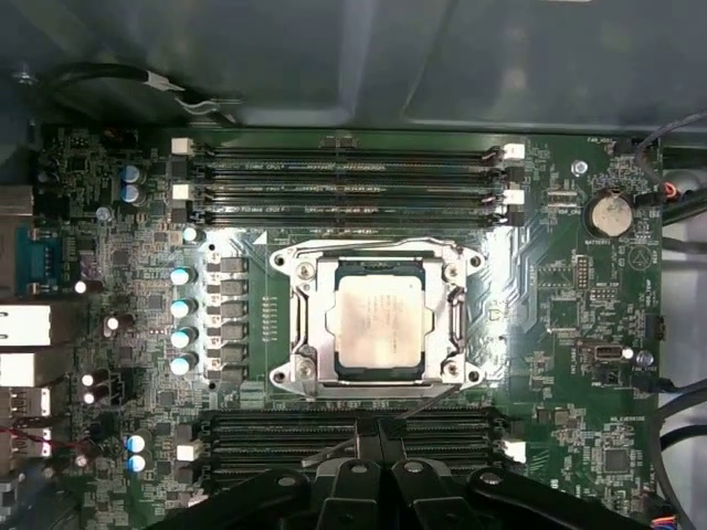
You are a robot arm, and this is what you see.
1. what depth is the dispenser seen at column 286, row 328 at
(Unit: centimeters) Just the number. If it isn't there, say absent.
absent
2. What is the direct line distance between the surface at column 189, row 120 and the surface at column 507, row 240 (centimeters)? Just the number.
16.1
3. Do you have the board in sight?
Yep.
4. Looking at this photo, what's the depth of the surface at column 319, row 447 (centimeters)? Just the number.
20.9
